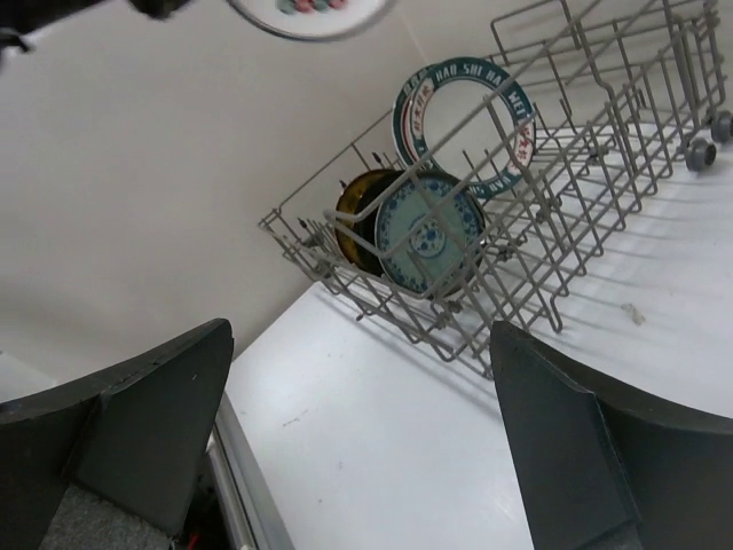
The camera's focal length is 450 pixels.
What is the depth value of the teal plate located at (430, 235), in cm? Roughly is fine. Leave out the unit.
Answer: 54
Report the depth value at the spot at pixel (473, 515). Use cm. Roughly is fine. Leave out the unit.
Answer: 37
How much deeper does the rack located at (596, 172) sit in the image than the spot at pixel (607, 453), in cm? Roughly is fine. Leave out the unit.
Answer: 51
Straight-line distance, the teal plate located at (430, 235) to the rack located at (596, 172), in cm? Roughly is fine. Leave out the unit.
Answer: 24
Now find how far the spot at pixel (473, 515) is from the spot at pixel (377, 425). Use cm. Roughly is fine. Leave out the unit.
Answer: 16
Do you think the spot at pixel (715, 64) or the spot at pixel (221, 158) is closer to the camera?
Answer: spot at pixel (715, 64)
